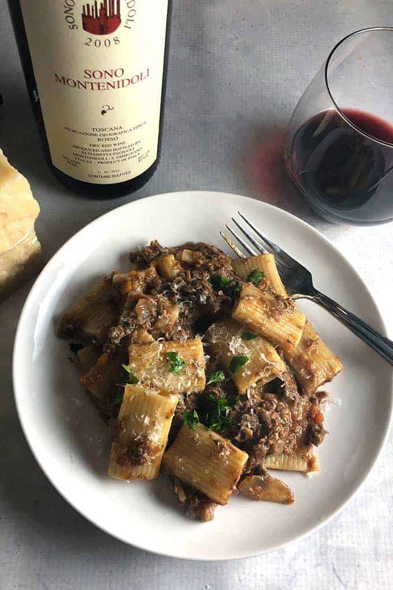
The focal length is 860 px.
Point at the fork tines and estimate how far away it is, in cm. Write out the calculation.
Position in the image: (255, 242)
Edge pixels: (225, 226), (292, 262)
Apparent size = sqrt((292 - 225)^2 + (262 - 226)^2) = 76 px
Real size ≈ 4.9 cm
Distance = focal length * real size / apparent size = 860 * 4.9 / 76 = 55.4 cm
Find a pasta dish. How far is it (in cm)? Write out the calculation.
Position in the image: (202, 373)
Edge pixels: (115, 271), (292, 502)
Apparent size = sqrt((292 - 115)^2 + (502 - 271)^2) = 291 px
Real size ≈ 16.4 cm
Distance = focal length * real size / apparent size = 860 * 16.4 / 291 = 48.5 cm
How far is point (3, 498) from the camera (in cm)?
50.1
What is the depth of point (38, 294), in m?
0.509
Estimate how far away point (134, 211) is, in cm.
54.6
